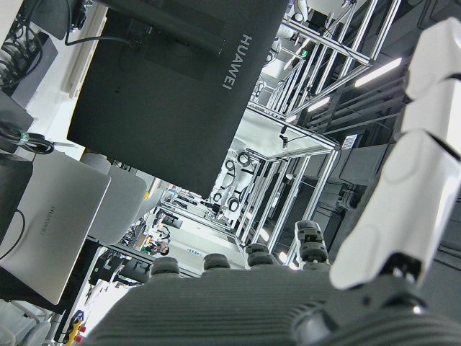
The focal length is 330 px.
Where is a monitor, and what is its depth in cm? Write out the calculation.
Pixel: (173, 86)
Opposite edges: (107, 41), (248, 99)
Apparent size = sqrt((248 - 107)^2 + (99 - 41)^2) = 152 px
True size ≈ 29.9 cm
Depth = focal length * true size / apparent size = 330 * 29.9 / 152 = 64.9 cm
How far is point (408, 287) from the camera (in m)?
0.074
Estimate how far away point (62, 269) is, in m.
0.736
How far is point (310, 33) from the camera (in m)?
2.241
